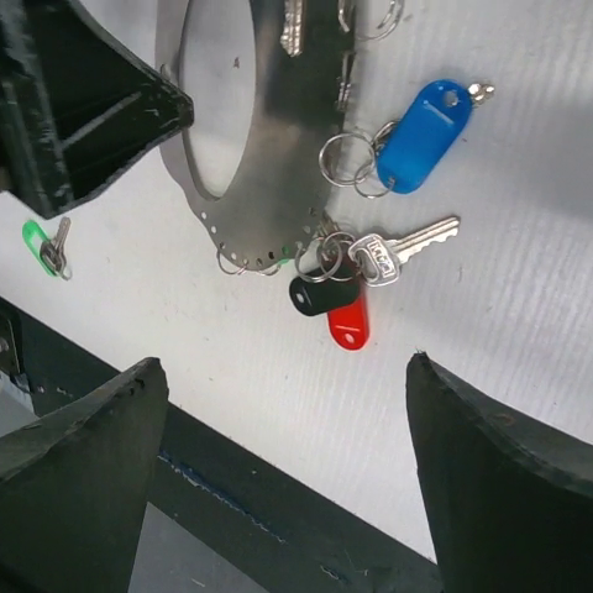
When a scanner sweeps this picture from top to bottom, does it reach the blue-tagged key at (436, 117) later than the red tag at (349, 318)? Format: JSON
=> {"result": "no"}
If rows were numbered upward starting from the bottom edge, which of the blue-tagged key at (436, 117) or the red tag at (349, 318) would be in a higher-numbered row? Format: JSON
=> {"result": "the blue-tagged key"}
